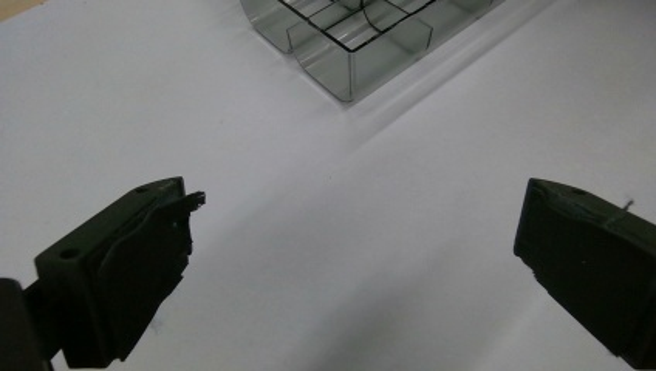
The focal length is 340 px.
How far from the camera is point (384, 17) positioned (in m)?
0.238

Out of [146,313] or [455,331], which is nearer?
[146,313]

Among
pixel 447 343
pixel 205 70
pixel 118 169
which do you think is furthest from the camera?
pixel 205 70

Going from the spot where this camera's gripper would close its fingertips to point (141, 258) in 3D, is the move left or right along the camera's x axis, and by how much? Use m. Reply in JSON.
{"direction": "left", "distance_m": 0.047}

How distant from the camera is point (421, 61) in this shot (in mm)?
218

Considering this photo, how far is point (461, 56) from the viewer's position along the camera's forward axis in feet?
0.712

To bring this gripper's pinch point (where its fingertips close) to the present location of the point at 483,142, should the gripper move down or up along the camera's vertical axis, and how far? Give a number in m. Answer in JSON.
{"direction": "up", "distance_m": 0.031}

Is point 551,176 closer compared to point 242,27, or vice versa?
point 551,176

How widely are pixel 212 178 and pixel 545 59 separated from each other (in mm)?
217

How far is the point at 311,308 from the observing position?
150 mm

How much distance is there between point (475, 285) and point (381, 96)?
119mm

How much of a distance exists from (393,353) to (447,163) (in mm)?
99

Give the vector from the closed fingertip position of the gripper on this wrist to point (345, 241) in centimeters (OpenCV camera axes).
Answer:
(-0.1, 2.0, 5.0)

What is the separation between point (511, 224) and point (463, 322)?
0.174 ft

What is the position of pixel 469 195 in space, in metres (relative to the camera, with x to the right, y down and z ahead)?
(0.072, 0.005, 0.170)

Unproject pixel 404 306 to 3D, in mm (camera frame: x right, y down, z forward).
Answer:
(34, 53, 147)

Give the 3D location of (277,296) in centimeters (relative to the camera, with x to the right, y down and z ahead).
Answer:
(-2.3, 5.1, 15.4)

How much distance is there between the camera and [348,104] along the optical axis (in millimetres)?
206

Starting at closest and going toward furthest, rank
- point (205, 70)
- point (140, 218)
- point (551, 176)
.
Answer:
point (140, 218) → point (551, 176) → point (205, 70)

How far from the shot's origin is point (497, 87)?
0.202 meters

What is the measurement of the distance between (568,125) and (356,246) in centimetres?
13.7

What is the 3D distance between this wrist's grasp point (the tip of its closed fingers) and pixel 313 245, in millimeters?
58

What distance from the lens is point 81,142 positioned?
209 millimetres

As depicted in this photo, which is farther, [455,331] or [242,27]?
[242,27]

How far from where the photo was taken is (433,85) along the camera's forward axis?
8.16 inches

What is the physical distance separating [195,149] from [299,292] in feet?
0.350

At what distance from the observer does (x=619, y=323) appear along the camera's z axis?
6.8 centimetres
